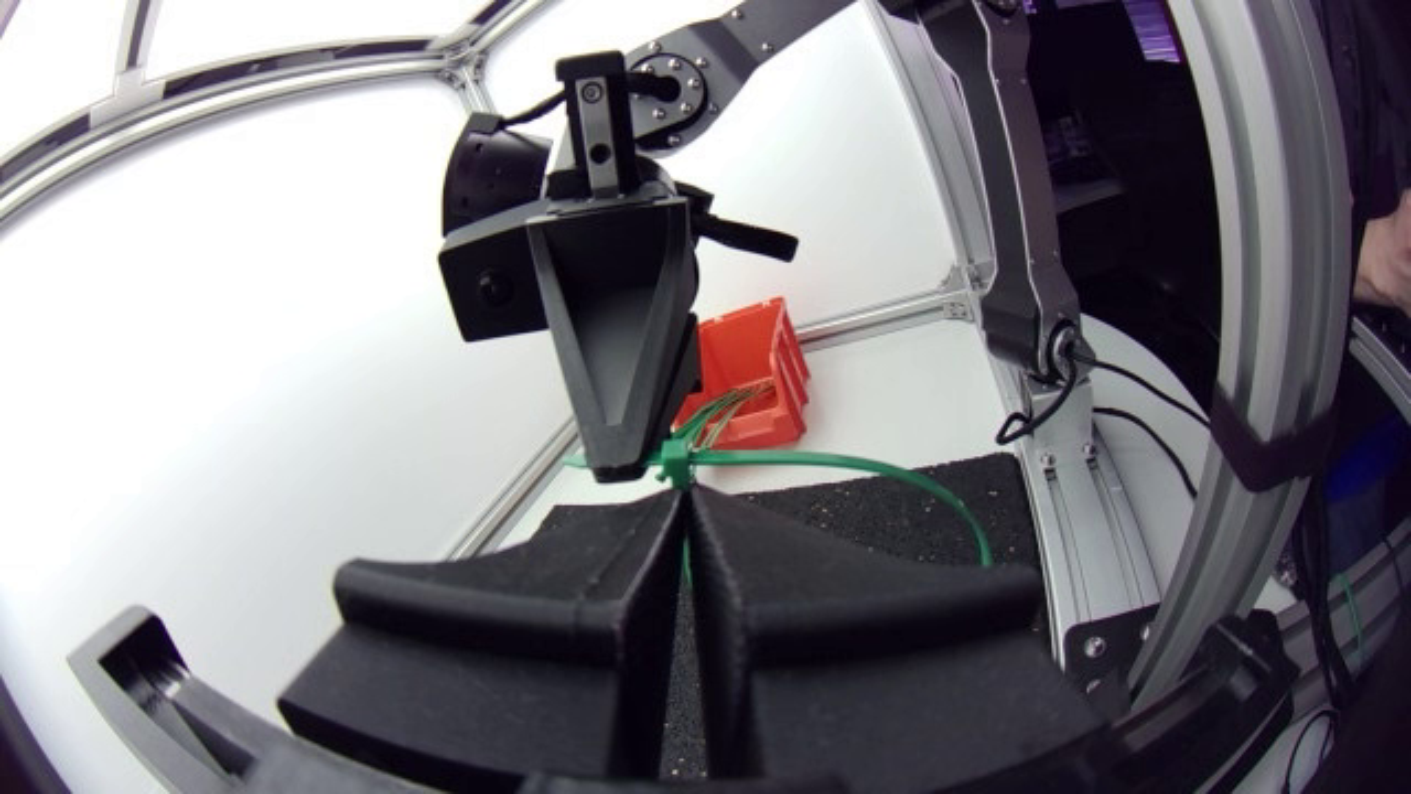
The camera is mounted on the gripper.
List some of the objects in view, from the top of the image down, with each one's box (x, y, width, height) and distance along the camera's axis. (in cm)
1. red plastic bin: [675, 298, 134, 152], 74.5 cm
2. black foam mat: [545, 452, 502, 329], 41.3 cm

